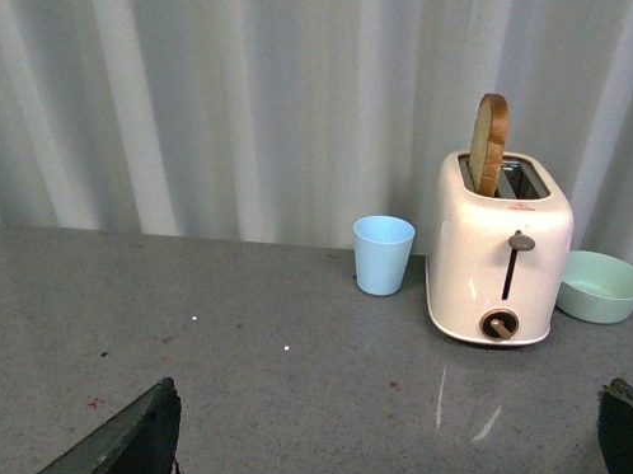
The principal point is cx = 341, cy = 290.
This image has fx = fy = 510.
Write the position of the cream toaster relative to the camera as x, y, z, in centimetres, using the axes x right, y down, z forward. [15.4, -4.3, 48.8]
